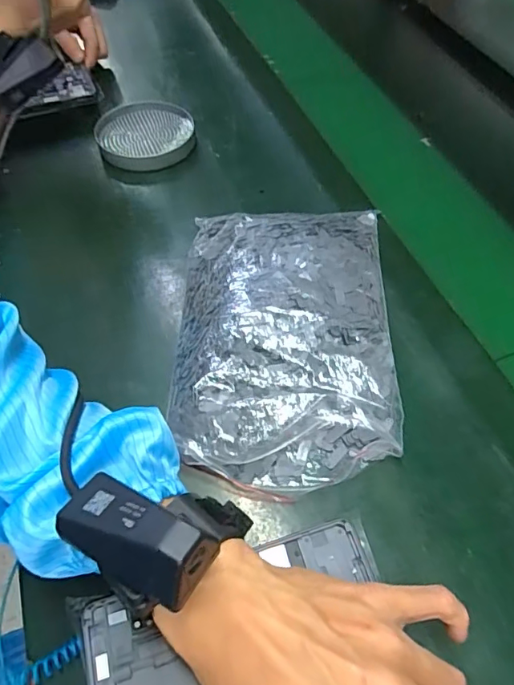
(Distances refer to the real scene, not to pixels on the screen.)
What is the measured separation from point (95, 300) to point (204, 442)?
517 millimetres

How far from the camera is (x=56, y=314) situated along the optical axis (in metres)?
0.791

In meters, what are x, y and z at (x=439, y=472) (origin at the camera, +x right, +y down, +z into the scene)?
(0.138, 0.098, 0.358)

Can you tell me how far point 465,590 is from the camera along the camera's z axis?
0.311m

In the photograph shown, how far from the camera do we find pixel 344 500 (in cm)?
34.9

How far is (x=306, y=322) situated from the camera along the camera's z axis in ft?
1.326

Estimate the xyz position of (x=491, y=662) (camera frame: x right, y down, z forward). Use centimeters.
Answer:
(14.4, 19.6, 28.8)

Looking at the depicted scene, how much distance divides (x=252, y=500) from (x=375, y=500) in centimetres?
8.9

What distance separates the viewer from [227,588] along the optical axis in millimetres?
236

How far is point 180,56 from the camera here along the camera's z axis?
2.448 feet

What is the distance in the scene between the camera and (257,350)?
395mm

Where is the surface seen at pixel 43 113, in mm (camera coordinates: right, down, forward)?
(-257, -277, 614)

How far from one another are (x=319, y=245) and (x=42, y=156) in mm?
382

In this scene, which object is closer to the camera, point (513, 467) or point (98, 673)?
point (98, 673)

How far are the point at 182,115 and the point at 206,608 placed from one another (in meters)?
0.575

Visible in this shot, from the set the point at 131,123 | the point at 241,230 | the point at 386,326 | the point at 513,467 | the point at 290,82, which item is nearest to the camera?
the point at 513,467

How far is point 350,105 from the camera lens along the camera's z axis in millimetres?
690

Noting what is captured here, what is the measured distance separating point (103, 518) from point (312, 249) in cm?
31.1

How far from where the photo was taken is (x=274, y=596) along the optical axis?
9.23 inches

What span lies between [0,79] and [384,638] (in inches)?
21.18

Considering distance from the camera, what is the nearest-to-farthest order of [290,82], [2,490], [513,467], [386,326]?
1. [2,490]
2. [513,467]
3. [386,326]
4. [290,82]

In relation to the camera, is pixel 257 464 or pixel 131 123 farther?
pixel 131 123

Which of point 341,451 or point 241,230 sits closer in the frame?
point 341,451
